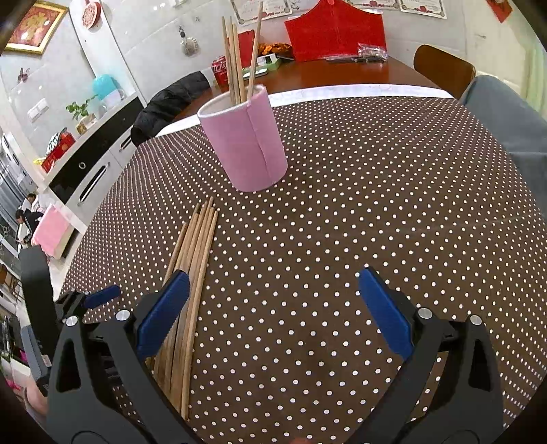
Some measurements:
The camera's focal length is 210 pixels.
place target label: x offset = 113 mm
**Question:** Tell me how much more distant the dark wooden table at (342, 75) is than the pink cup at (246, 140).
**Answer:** 28.1 centimeters

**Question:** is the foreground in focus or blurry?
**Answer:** in focus, fairly sharp

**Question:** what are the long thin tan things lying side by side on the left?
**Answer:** They look like a bundle of wooden sticks.

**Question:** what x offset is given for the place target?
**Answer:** The x offset is 113 mm.

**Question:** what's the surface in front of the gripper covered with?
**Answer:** brown cloth with white polka dots

